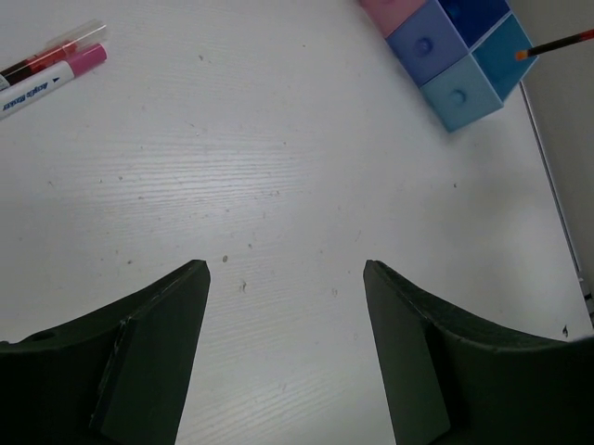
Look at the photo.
Is the marker at 30,90 at a distance of less than 0.11 meters from the tips of the gripper fingers? True or false?
False
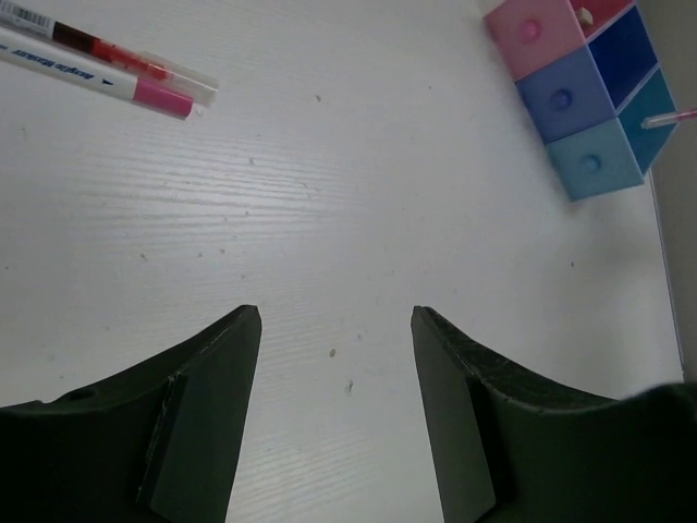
Is the barcode label at 27,21 at a distance of less than 0.44 meters from the tips of the gripper fingers? True or false?
True
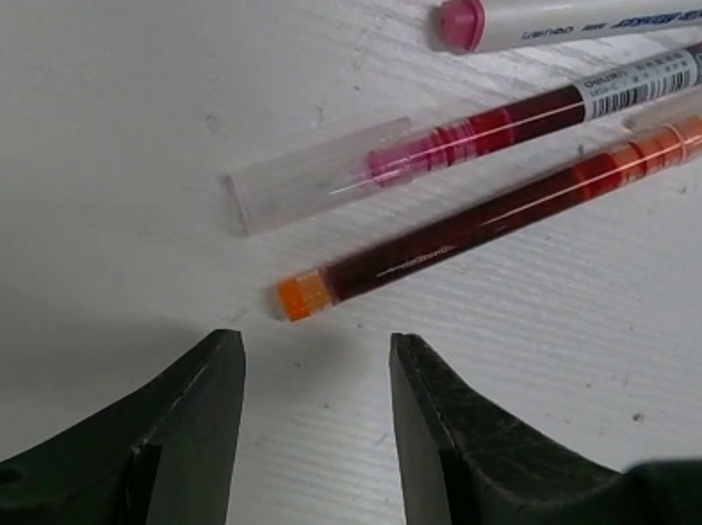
Is the marker at 505,18 at a distance of less than 0.19 meters from the tips of the gripper fingers? True or false?
True
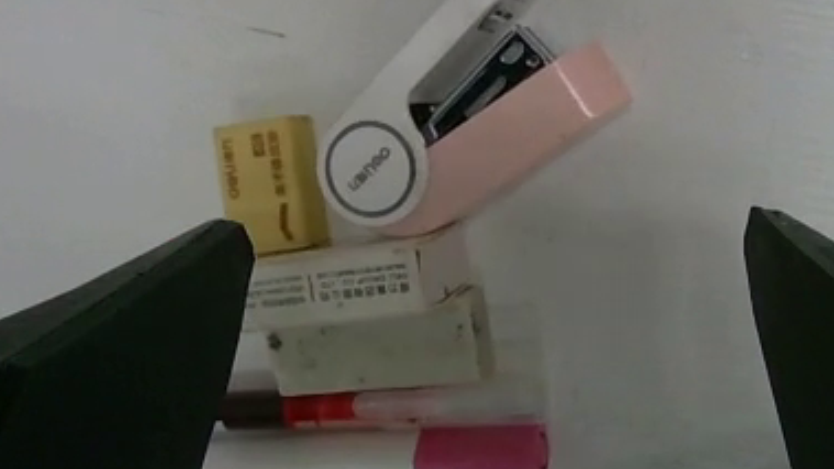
Is the white labelled eraser at 441,346 at a distance of less than 0.1 meters from the tips of the gripper fingers? True or false?
True
